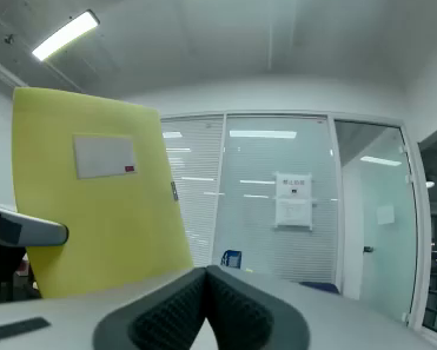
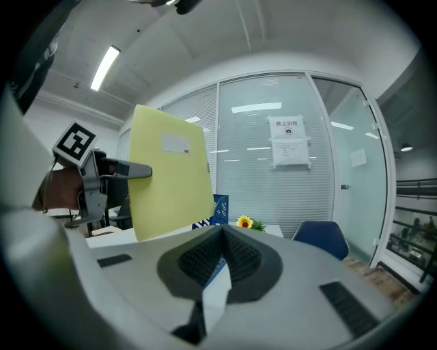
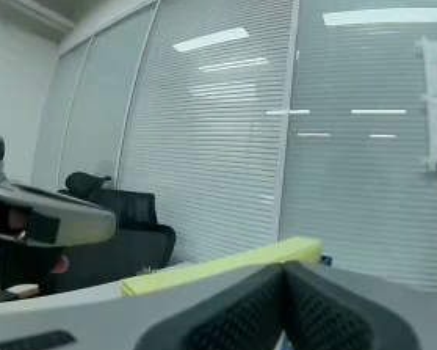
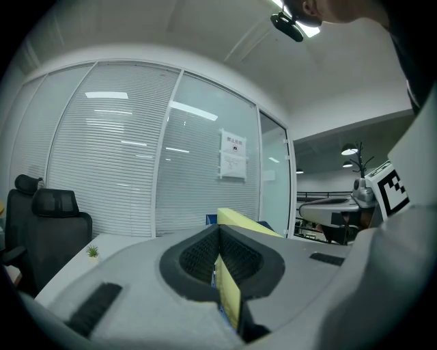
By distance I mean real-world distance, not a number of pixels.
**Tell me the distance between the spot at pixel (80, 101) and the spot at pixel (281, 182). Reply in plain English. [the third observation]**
It comes to 2.05 m.

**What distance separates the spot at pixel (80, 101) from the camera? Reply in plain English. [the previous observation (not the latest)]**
The camera is 2.06 m from the spot at pixel (80, 101).

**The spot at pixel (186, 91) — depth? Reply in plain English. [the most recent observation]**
Its depth is about 0.84 m.

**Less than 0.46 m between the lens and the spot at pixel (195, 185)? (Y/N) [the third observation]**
N

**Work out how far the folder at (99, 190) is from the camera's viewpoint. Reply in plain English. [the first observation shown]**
0.19 m, roughly.

